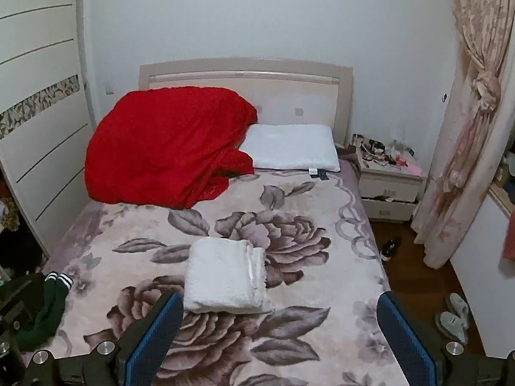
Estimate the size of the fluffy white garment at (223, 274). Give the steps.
True size ≈ 27.0 cm
Endpoints: (185, 274), (265, 276)
Apparent size = √((265 − 185)² + (276 − 274)²) = 80 px
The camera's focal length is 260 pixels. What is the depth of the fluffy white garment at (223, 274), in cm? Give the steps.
Depth = focal length × true size ÷ apparent size = 260 × 27.0 ÷ 80 = 87.8 cm
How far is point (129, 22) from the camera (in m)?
1.157
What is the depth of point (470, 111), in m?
1.058
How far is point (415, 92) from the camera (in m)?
1.544
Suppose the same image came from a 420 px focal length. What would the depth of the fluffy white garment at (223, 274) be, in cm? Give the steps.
Depth = focal length × true size ÷ apparent size = 420 × 27.0 ÷ 80 = 141.8 cm
